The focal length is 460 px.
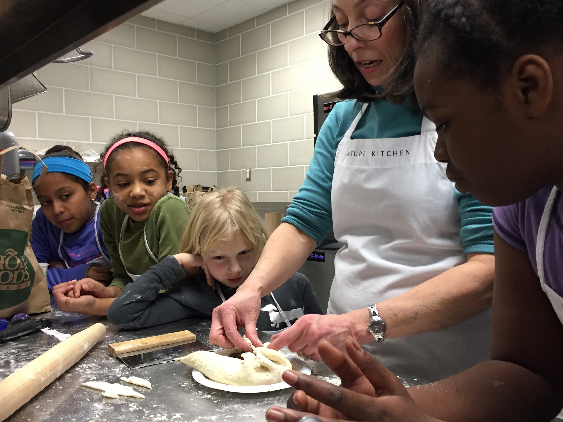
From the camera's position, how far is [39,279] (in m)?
1.39

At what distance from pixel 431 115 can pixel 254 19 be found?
3.25 m

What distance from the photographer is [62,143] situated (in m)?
3.00

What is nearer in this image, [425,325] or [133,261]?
[425,325]

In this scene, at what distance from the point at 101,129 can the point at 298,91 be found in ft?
4.57

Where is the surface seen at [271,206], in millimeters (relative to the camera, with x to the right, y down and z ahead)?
(-70, -33, 3342)

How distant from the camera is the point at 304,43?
312cm

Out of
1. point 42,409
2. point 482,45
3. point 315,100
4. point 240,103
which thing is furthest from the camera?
point 240,103

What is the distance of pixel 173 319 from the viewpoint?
1321 millimetres

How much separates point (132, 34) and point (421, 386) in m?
3.30

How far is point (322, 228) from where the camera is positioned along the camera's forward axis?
1.22 metres

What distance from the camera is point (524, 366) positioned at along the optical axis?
0.65 meters

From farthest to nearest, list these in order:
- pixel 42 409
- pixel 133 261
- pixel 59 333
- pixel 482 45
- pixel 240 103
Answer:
pixel 240 103 > pixel 133 261 > pixel 59 333 > pixel 42 409 > pixel 482 45

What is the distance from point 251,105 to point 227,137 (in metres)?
0.37

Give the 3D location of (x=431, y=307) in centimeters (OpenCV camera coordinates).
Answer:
(28, 18, 85)

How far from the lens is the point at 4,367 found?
0.94 m

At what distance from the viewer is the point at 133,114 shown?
3321mm

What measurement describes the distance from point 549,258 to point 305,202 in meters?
0.68

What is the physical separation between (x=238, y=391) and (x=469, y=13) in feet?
2.14

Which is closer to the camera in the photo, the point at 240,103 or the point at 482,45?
the point at 482,45

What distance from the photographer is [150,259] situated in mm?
1606

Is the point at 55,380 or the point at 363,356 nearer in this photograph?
the point at 363,356

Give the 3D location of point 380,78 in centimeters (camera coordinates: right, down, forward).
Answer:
(21, -28, 98)
